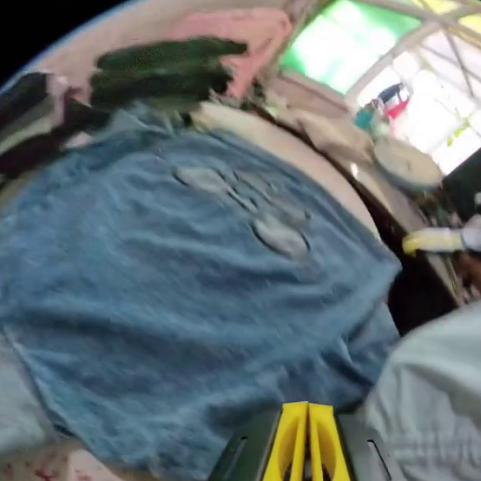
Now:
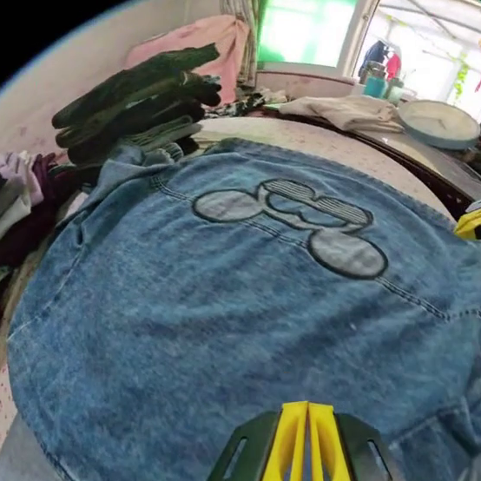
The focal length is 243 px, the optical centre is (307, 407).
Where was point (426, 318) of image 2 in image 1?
[330, 296]
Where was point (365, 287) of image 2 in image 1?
[286, 261]
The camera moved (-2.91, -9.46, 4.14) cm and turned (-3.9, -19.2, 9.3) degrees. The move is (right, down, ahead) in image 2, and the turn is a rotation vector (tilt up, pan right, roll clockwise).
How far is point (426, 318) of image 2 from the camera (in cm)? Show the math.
Same point in image 1: (330, 296)
Lens distortion: too large to triangulate
Estimated depth ~ 25.9 cm
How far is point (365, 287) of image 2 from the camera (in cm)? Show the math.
Same point in image 1: (286, 261)
Lens distortion: too large to triangulate
Estimated depth ~ 25.5 cm
